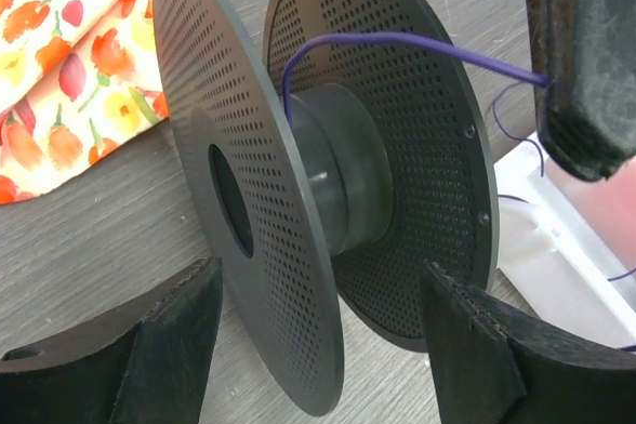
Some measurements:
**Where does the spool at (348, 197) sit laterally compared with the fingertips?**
Right by 11 millimetres

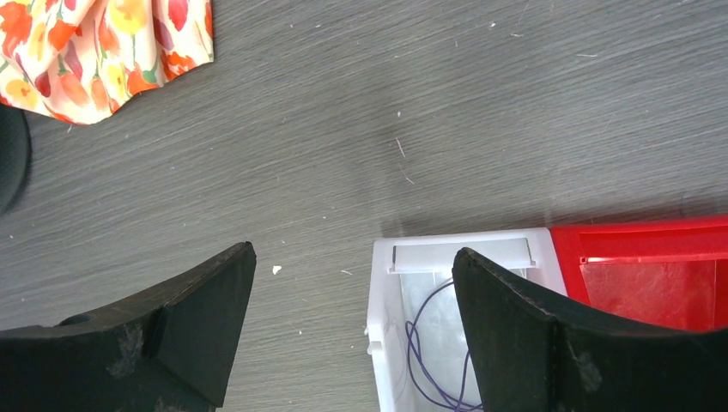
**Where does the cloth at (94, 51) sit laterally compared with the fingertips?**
Left by 216 millimetres

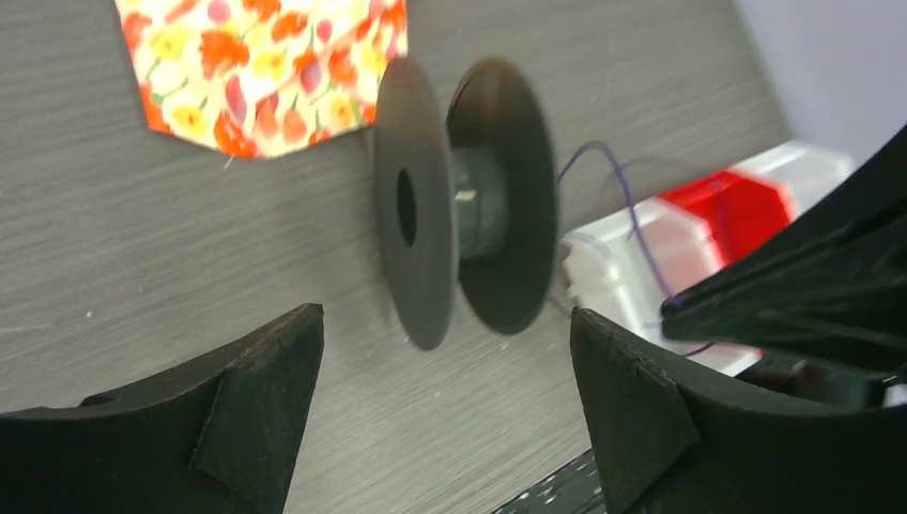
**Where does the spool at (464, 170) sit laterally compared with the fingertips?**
Right by 10 millimetres

